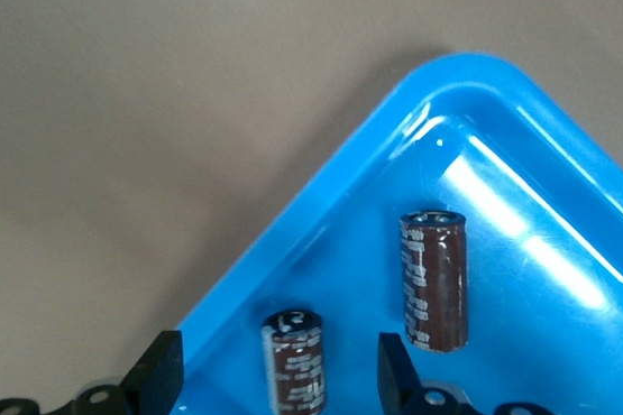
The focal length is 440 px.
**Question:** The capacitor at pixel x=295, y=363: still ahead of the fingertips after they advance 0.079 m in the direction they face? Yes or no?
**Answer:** No

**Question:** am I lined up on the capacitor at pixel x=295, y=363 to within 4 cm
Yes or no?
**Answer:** Yes

